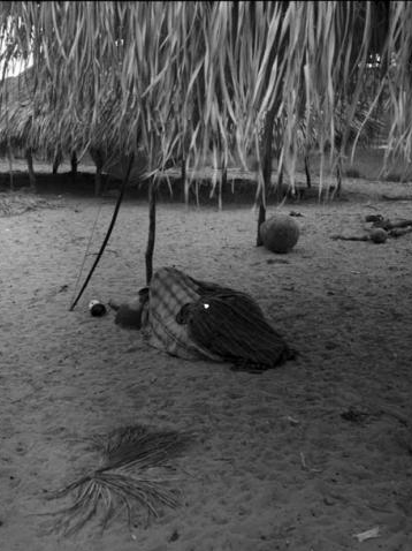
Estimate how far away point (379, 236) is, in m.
7.656
